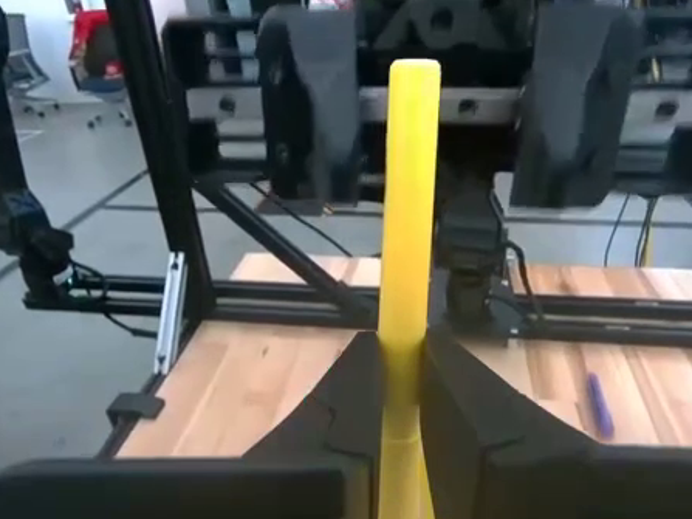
Which lies at the greater depth: the surface at column 621, row 248 or the surface at column 78, row 95?
A: the surface at column 78, row 95
B: the surface at column 621, row 248
Answer:
A
What's the z-distance of the surface at column 226, row 137 from the camera?
A: 0.58 metres
B: 0.27 metres
C: 0.40 metres
D: 0.18 metres
Answer:
D
Depth estimate for the surface at column 73, row 169, please.
A: 5.84 metres
B: 8.72 metres
C: 3.91 metres
Answer:
C
Which one is less deep in the scene, the surface at column 441, row 346 or the surface at column 51, row 344?
A: the surface at column 441, row 346
B: the surface at column 51, row 344
Answer:
A
The surface at column 102, row 352 — depth?
A: 1.95 metres
B: 1.33 metres
C: 0.91 metres
Answer:
A
Kindly provide the distance between the surface at column 73, row 169 and the surface at column 226, row 137.
A: 4.32 metres
B: 1.50 metres
C: 0.89 metres
D: 2.55 metres
Answer:
A
